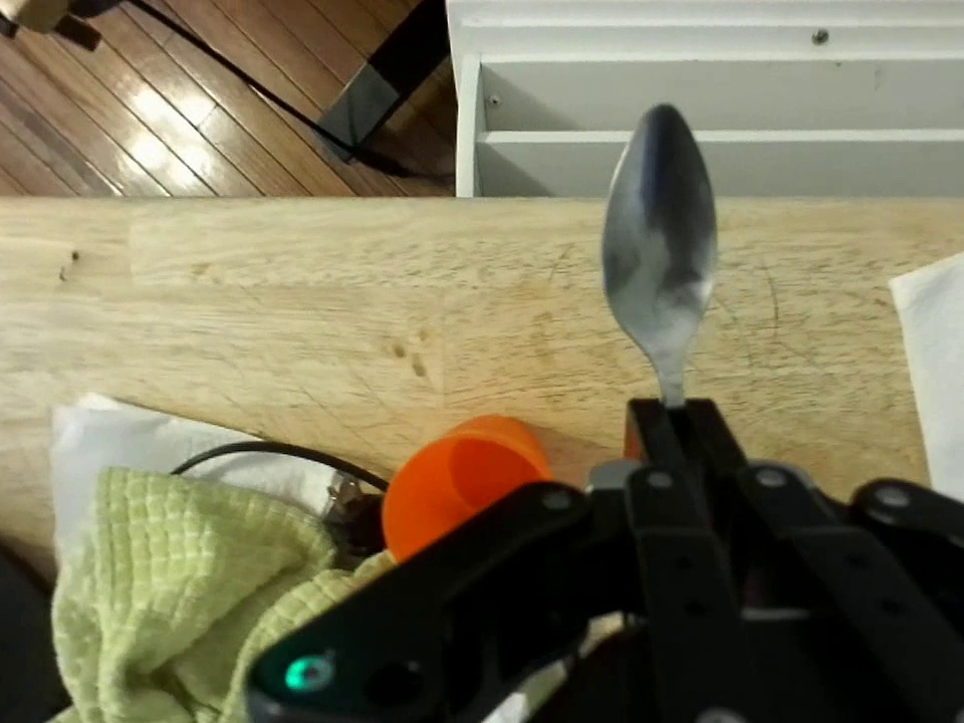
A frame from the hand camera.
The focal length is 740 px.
Check which of the metal spoon located at (661,231) and the cup located at (432,497) is farther from the camera.

the cup

Do you know how wide the metal spoon located at (661,231) is (centimeters)?

around 2.4 cm

Work out how far the cup located at (432,497) is from the metal spoon located at (661,231). Answer in centimeters.

around 22.2 cm

Before I go further, how long is the metal spoon located at (661,231) (centimeters)?

around 6.2 cm

